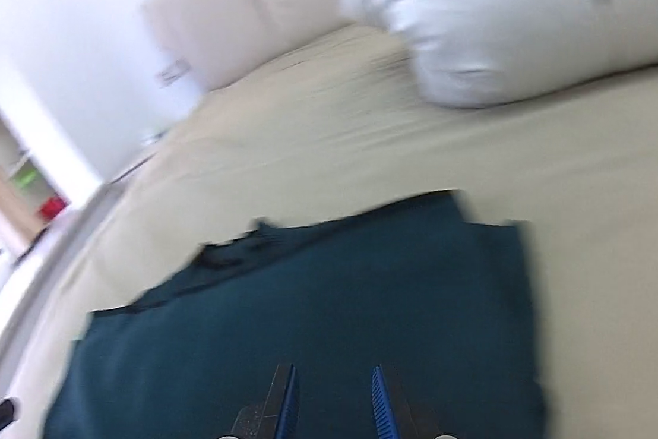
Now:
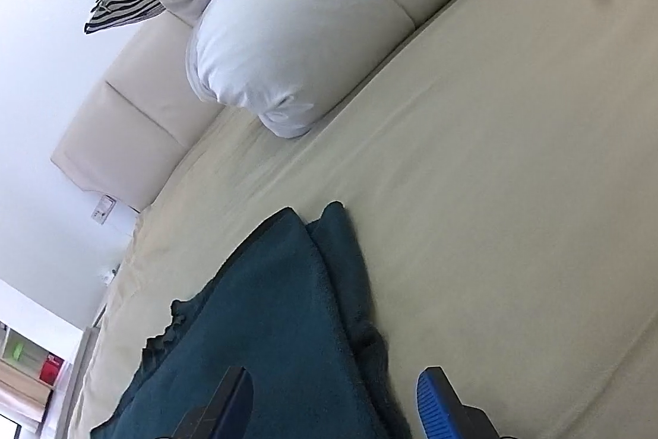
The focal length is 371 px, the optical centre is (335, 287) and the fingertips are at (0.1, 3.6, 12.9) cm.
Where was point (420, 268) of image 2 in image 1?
[612, 349]
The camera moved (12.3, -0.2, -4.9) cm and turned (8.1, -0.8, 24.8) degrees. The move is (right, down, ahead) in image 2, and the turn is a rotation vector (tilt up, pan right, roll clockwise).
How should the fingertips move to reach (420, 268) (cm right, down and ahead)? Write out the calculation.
Match in image 1: (612, 349)
Lens distortion: too large to triangulate
Depth ≈ 22.9 cm
Right of the camera = (x - centre x) · depth / focal length = (420 - 335) · 22.9 / 371 = 5.2 cm
Down from the camera = (y - centre y) · depth / focal length = (268 - 287) · 22.9 / 371 = -1.2 cm
Offset = (right, down, depth) - fingertips = (5.2, -1.2, 22.9) - (0.1, 3.6, 12.9) = (5.1, -4.8, 10.0) cm
Between the fingers? no
